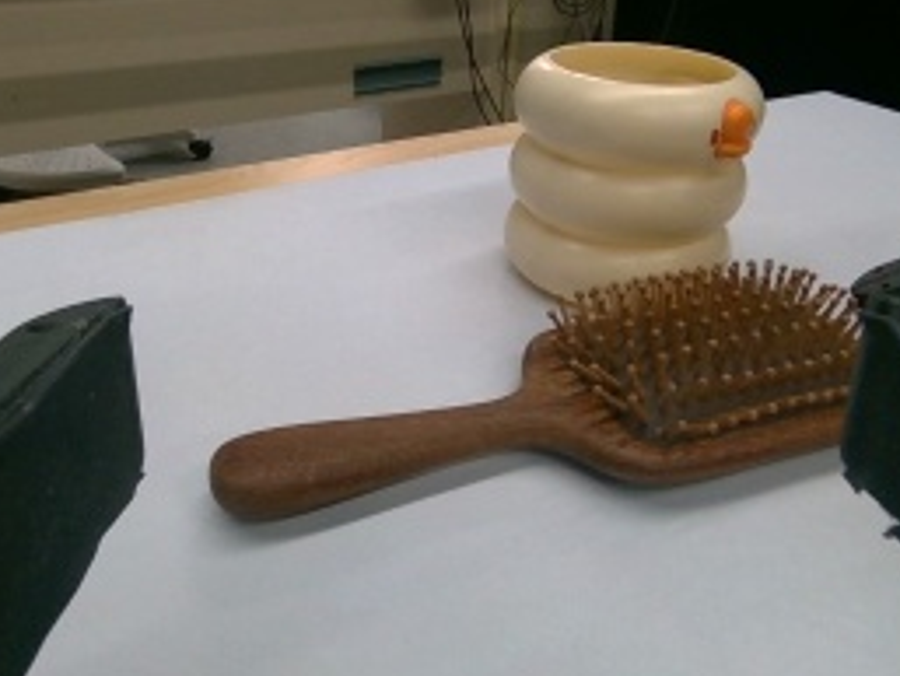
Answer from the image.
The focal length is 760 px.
How long is the brush handle in actual size? A rough figure will do.
10cm
Measured side to side, is the brush handle larger than 4.8cm? Reply YES or NO.
NO
Checking: how far is the brush handle from my camera right now? A rough figure will do.
22cm
